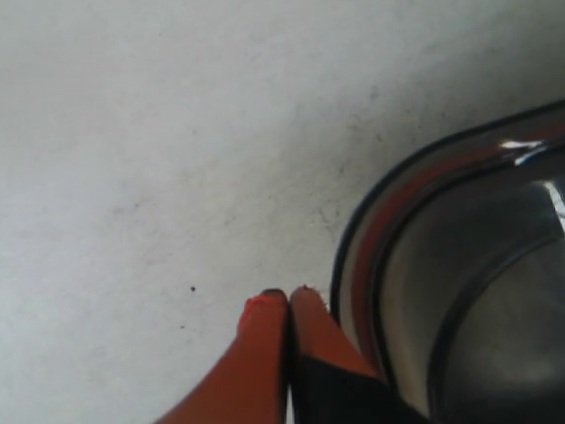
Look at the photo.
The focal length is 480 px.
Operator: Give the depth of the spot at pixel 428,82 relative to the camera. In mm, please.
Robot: 163
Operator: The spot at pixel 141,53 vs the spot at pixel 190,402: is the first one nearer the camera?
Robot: No.
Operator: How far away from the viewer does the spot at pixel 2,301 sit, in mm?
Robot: 162
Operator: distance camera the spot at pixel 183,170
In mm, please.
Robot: 160
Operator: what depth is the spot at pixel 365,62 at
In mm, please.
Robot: 159
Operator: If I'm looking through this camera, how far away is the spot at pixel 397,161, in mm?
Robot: 167
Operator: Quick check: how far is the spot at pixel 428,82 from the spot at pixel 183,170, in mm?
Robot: 87
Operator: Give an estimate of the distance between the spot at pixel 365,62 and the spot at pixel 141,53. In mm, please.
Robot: 72
